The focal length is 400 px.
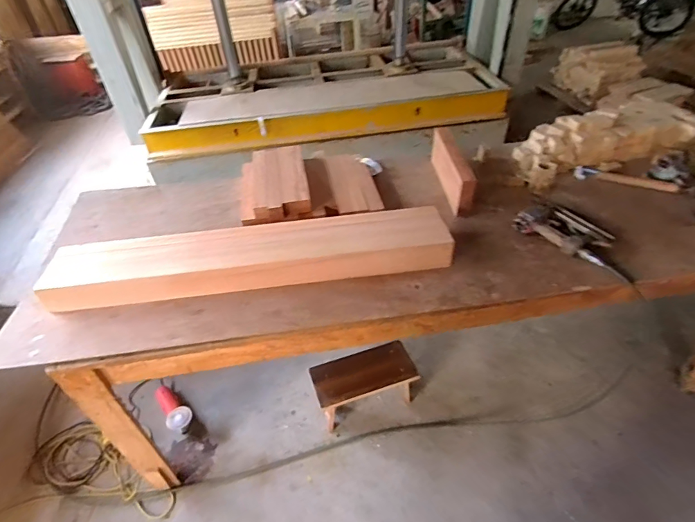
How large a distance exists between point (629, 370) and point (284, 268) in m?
1.310

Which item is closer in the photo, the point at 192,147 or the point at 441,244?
the point at 441,244

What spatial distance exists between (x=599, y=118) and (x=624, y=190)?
22.8cm

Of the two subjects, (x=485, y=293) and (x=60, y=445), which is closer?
(x=485, y=293)

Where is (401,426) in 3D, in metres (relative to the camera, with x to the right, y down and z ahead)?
(0.200, 0.615, 1.495)

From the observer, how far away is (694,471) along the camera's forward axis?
1255mm

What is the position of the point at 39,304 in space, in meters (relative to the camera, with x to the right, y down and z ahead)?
(-0.826, 0.116, 1.032)

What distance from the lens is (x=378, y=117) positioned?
2.364 metres

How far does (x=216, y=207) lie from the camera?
1.468 meters

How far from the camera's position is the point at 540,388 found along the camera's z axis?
5.064 feet

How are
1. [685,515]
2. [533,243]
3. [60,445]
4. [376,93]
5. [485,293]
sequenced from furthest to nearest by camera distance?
[376,93]
[60,445]
[685,515]
[533,243]
[485,293]

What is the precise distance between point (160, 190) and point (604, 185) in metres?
1.434

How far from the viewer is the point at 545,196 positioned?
1248 mm

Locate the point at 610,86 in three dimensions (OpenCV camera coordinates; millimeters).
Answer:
(1278, -853, 2038)

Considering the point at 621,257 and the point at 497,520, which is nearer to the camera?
the point at 621,257

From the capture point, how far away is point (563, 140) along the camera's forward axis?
1.286 meters

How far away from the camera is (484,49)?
2.338 metres

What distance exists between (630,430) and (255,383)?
1.373 meters

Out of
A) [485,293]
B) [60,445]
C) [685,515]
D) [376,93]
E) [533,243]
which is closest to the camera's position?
[485,293]

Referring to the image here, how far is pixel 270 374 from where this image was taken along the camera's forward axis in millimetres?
1696

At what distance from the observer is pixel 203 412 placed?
5.157ft

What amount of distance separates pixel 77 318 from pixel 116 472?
28.75 inches

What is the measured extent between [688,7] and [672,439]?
204.6cm
